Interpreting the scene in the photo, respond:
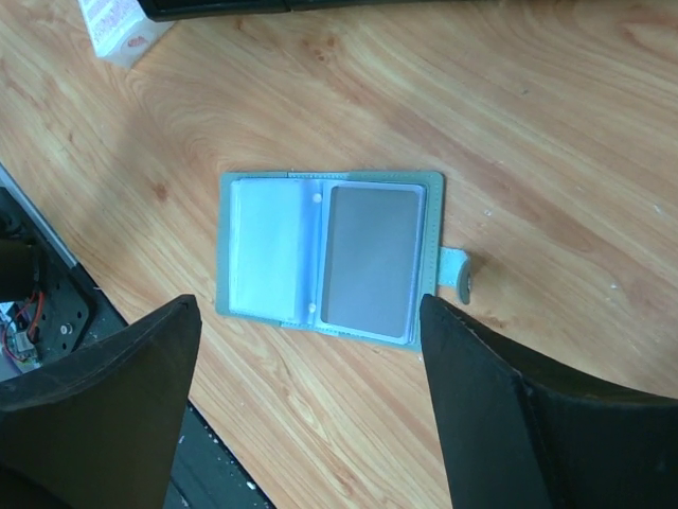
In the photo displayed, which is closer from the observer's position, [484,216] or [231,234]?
[484,216]

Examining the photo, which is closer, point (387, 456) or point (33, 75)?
point (387, 456)

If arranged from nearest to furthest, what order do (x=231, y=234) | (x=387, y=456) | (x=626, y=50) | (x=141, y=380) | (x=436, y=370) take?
(x=141, y=380), (x=436, y=370), (x=626, y=50), (x=387, y=456), (x=231, y=234)

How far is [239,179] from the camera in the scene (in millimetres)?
314

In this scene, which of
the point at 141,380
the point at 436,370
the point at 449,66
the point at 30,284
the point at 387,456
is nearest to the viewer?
the point at 141,380

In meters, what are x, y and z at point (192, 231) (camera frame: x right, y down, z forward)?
(-0.114, -0.018, 0.346)

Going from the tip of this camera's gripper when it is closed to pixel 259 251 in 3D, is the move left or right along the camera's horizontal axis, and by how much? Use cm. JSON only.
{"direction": "left", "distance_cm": 3.9}

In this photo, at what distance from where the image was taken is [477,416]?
0.098 meters

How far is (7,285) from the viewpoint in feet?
1.279

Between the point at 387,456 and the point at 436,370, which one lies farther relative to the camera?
the point at 387,456

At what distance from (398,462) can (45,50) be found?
1.571ft

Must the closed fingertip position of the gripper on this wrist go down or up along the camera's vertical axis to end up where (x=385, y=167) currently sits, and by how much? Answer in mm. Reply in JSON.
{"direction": "up", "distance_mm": 70}

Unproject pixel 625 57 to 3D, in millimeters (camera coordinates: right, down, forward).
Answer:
(135, -93, 222)

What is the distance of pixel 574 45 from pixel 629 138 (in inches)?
2.11

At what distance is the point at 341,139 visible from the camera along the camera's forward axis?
287 mm

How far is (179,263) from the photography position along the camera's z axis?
0.354 metres

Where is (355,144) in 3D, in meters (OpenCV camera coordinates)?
(0.010, -0.068, 0.284)

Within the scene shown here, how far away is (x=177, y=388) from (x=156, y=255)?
0.267 metres

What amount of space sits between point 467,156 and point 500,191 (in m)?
0.026

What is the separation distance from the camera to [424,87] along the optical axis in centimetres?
26.4

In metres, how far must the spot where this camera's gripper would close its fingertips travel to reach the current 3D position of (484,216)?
0.146

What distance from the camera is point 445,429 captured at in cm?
12.0

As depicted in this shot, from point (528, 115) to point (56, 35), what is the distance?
42.4cm

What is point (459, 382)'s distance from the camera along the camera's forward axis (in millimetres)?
108

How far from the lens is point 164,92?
1.155 feet

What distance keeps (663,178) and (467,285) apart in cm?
10.1

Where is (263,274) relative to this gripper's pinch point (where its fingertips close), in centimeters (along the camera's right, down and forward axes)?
(-3.6, -0.4, 15.8)
